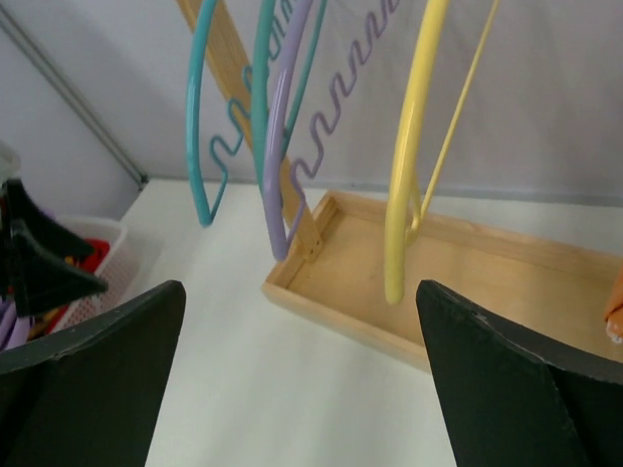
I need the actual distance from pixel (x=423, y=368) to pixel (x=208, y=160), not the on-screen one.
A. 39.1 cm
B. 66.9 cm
B

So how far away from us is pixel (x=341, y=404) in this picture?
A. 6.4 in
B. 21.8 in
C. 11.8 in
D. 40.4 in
B

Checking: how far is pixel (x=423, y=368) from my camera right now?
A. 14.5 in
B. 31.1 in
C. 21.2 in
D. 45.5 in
C

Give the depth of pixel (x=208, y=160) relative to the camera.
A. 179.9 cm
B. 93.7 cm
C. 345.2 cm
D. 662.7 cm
B

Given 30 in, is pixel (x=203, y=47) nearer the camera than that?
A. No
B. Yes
B

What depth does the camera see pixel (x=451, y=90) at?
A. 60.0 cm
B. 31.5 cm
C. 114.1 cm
A

